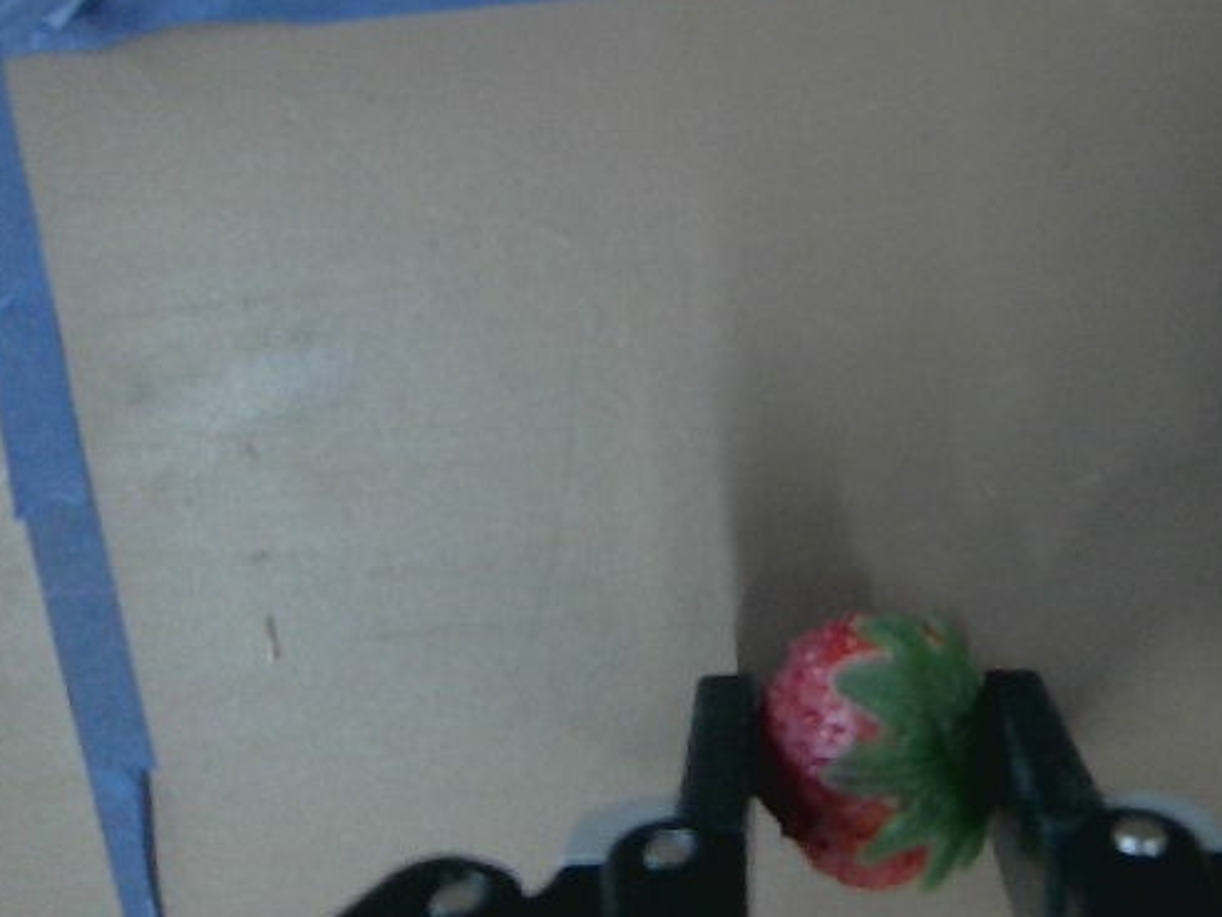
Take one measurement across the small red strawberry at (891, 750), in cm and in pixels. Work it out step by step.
Real size ≈ 2.6 cm
Opposite edges: (767, 755), (973, 747)
Size in pixels = √((973 − 767)² + (755 − 747)²) = 206 px
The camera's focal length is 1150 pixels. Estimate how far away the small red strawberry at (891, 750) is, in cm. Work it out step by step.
Depth = focal length × real size ÷ size in pixels = 1150 × 2.6 ÷ 206 = 14.5 cm
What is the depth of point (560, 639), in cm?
15.9
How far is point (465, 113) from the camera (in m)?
0.144
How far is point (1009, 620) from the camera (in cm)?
15.9
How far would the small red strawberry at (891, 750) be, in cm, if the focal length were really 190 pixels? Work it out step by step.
Depth = focal length × real size ÷ size in pixels = 190 × 2.6 ÷ 206 = 2.4 cm
